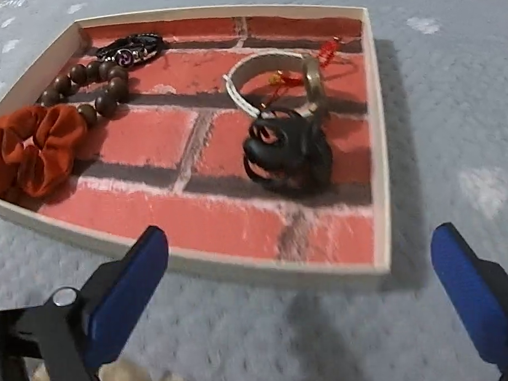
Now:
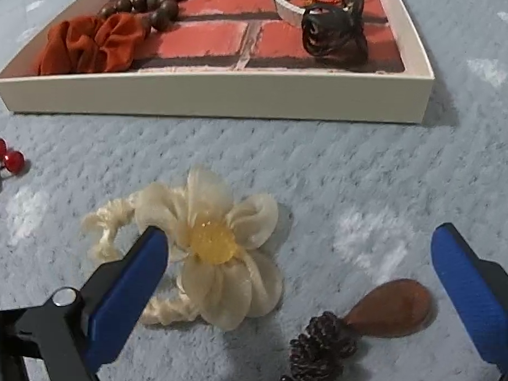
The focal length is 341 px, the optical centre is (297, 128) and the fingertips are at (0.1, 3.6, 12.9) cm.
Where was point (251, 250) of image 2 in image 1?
out of view
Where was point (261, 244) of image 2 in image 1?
out of view
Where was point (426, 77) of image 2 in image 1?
[378, 264]
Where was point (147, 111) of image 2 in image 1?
[82, 244]
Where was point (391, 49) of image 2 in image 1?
[362, 167]
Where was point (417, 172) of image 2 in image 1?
[356, 357]
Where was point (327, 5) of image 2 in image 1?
[280, 115]
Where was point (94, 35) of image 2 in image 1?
[35, 132]
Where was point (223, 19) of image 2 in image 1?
[174, 103]
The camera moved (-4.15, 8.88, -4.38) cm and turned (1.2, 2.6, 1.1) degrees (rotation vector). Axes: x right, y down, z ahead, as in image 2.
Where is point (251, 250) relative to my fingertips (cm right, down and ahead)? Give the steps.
In image 1: out of view, so can't triangulate
Depth by eye ≈ 13.8 cm
Right of the camera ≈ -2.0 cm
Down from the camera ≈ 5.2 cm
Offset = (right, down, depth) - fingertips = (-2.0, 5.2, 13.8) - (0.1, 3.6, 12.9) = (-2.1, 1.6, 0.9) cm
If I closed now, would that point be between the fingertips? maybe
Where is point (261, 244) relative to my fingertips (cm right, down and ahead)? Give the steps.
In image 1: out of view, so can't triangulate
Depth by eye ≈ 14.1 cm
Right of the camera ≈ -1.6 cm
Down from the camera ≈ 5.0 cm
Offset = (right, down, depth) - fingertips = (-1.6, 5.0, 14.1) - (0.1, 3.6, 12.9) = (-1.7, 1.4, 1.2) cm
If I closed now, would that point be between the fingertips? maybe
